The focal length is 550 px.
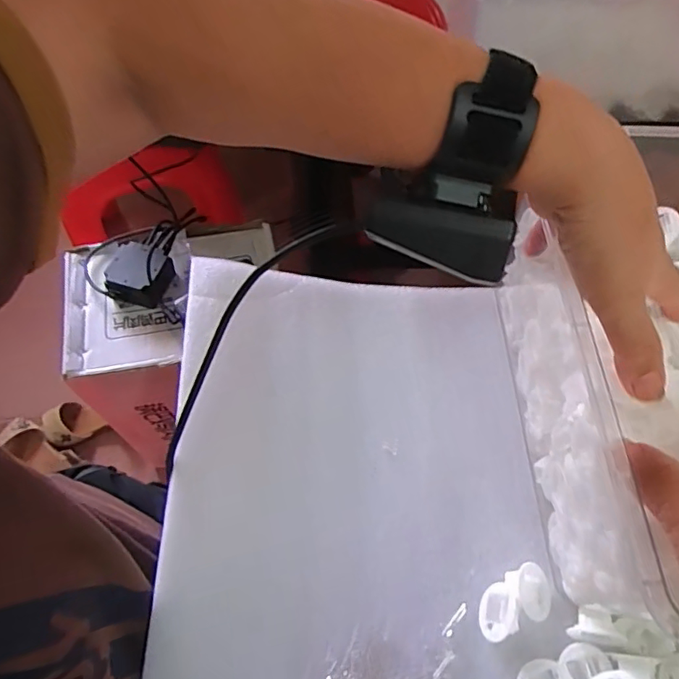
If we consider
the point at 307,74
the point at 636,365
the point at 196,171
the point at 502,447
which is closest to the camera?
the point at 307,74

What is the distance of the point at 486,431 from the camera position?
40.2 centimetres

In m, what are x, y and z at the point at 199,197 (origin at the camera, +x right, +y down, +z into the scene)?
(-0.264, -0.266, 1.026)

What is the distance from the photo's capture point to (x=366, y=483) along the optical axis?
0.38 m

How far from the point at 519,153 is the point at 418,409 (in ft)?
0.72

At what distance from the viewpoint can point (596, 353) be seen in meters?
0.29

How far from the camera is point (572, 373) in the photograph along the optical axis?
316 mm

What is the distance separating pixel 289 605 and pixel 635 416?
0.751ft

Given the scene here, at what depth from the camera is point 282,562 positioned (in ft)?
1.14

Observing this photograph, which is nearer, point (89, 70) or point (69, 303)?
point (89, 70)

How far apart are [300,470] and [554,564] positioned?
17.8 cm

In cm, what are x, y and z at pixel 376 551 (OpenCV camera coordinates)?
(2.4, 13.9, 35.8)

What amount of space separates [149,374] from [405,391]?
18.63 inches

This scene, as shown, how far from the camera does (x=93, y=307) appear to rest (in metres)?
0.80

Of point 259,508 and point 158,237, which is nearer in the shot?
point 259,508

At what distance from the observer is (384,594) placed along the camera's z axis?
34.5cm

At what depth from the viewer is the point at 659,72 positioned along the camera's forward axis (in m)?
0.54

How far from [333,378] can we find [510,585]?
179mm

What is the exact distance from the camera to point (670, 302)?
12.45 inches

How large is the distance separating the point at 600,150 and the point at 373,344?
0.754 feet

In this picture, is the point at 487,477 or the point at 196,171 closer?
the point at 487,477

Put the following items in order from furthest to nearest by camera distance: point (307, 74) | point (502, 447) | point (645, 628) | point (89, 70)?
1. point (502, 447)
2. point (645, 628)
3. point (307, 74)
4. point (89, 70)

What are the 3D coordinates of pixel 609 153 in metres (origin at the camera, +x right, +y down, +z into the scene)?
(0.114, -0.079, 0.231)
